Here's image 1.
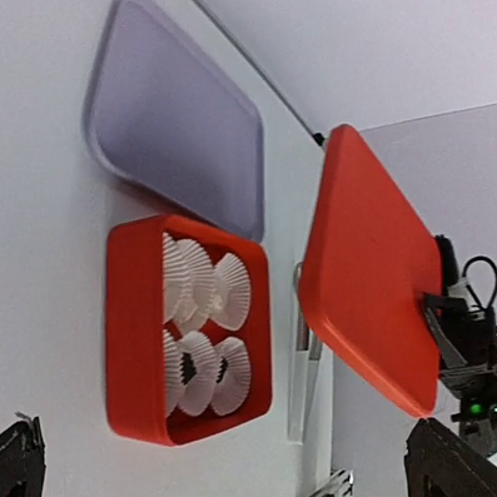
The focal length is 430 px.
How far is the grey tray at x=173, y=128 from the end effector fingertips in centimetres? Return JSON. {"value_cm": 39.5}
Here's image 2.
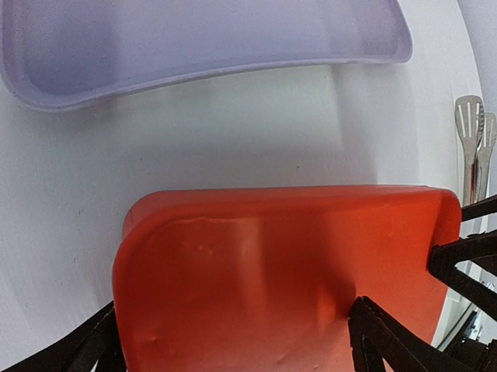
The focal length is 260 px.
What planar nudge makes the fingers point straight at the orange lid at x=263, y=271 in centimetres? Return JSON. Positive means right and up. {"right_cm": 0.7, "up_cm": 3.2}
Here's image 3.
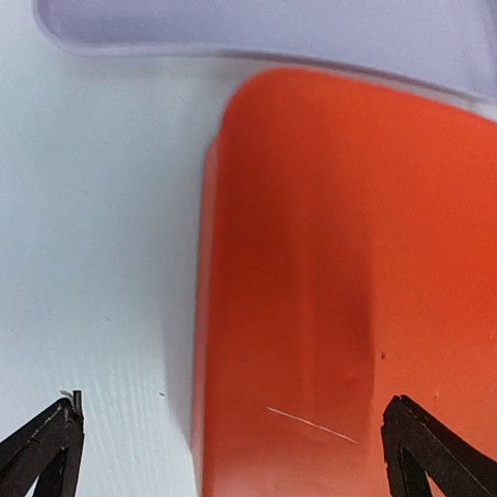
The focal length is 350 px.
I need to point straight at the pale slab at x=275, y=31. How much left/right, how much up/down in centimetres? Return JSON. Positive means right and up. {"right_cm": 2.1, "up_cm": 11.7}
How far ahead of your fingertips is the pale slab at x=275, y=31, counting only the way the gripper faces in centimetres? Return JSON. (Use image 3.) {"value_cm": 12.2}
